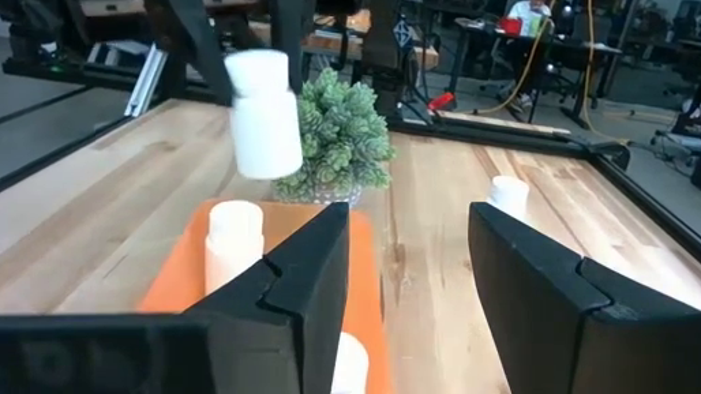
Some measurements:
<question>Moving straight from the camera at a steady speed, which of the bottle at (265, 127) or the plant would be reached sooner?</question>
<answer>the bottle</answer>
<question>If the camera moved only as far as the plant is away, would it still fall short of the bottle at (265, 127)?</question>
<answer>no</answer>
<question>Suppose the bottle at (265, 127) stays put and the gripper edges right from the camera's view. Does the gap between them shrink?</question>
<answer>no</answer>
